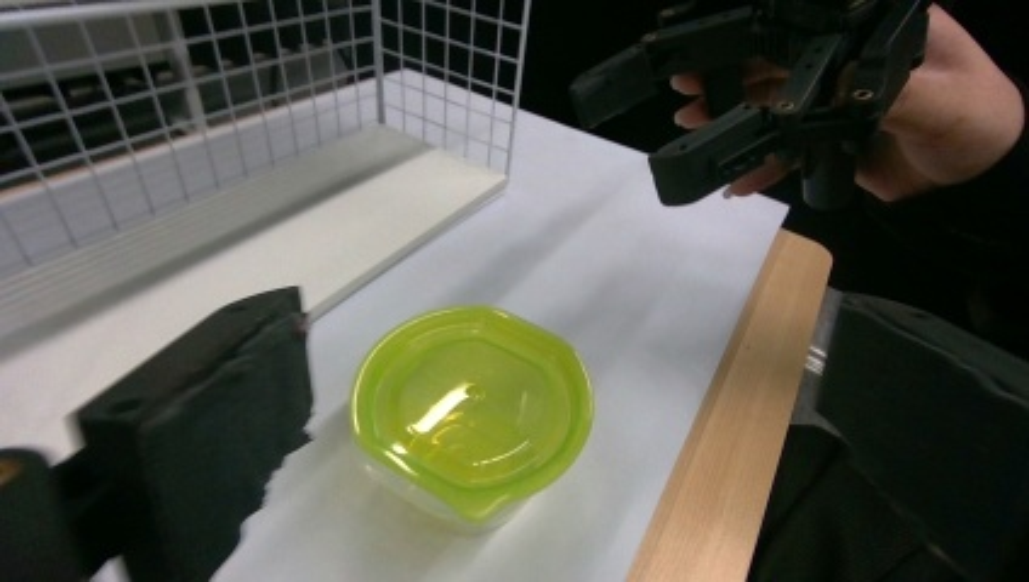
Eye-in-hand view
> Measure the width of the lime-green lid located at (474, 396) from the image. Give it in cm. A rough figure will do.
10 cm
